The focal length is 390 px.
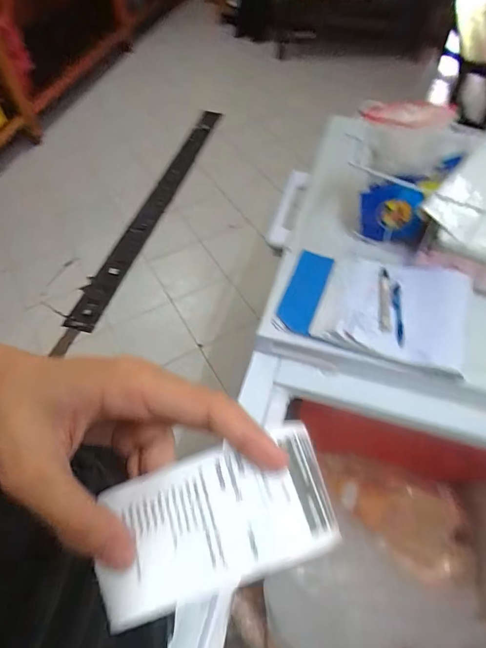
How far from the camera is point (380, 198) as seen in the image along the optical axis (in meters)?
0.76

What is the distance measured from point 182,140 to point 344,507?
1962 millimetres

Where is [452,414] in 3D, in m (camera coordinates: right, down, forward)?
(0.371, 0.160, 0.684)

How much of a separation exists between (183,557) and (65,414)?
85 millimetres

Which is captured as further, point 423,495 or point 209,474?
point 423,495

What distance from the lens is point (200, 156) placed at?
2292 millimetres

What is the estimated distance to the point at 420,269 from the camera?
0.73 meters

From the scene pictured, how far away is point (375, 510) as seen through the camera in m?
0.95

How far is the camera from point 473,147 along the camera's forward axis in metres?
0.69

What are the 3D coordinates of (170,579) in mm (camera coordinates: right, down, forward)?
(-32, 113, 171)

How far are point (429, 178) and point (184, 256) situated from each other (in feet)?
4.64

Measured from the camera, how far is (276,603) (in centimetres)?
76.2

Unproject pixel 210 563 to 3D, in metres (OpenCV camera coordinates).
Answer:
(-0.015, 0.107, 0.173)

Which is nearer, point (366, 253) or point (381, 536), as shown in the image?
point (366, 253)

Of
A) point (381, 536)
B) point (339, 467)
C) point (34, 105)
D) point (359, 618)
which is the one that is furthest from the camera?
point (34, 105)

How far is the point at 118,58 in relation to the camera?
1835 mm

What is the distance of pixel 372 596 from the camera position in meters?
0.67

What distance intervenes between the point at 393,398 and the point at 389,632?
14.94 inches

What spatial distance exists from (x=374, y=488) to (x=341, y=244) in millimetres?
620

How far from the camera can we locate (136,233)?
2061 mm

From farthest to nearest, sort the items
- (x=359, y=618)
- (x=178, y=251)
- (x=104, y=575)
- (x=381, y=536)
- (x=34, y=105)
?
(x=34, y=105) → (x=178, y=251) → (x=381, y=536) → (x=359, y=618) → (x=104, y=575)

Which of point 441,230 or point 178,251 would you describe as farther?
point 178,251

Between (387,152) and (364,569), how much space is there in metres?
0.81
